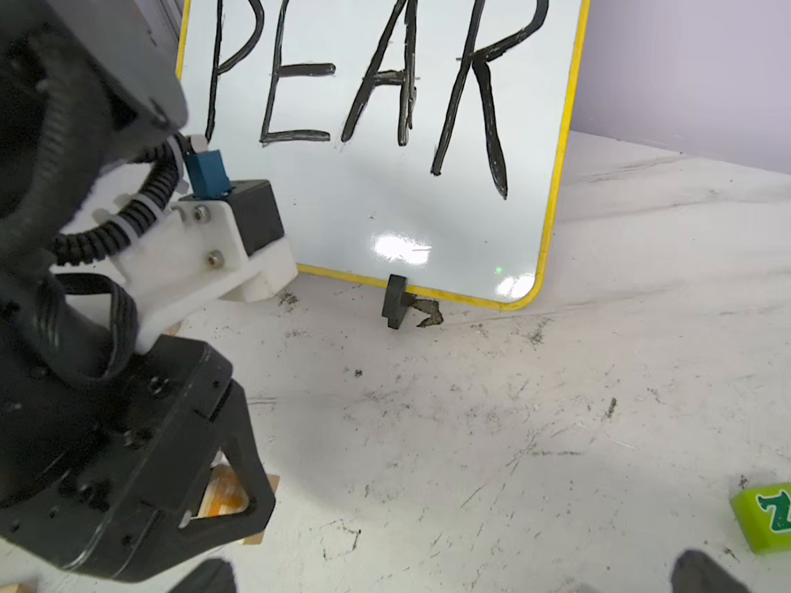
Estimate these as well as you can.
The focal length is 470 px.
(1) As seen from the camera, a string stretched from the green cube located at (778,527) to the gripper would run in which direction, left or right?
Solution: left
(2) Which half, bottom or top, does the green cube located at (778,527) occupy after the frame is given a three-quarter turn anticlockwise?
Solution: bottom
